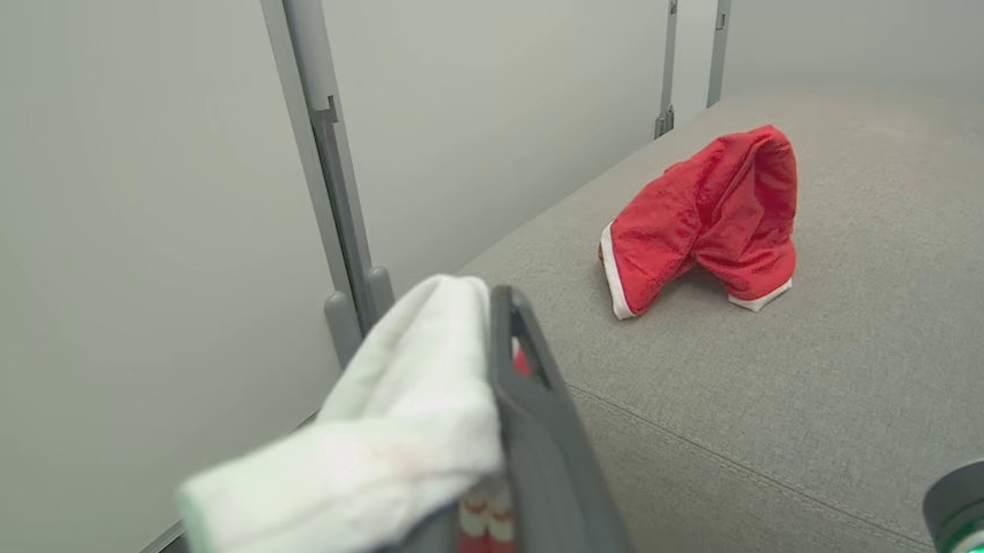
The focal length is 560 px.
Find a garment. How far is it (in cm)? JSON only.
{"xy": [710, 214], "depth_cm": 47.2}
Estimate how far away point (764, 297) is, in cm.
46.9
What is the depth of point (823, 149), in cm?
77.8
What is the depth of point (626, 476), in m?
0.420
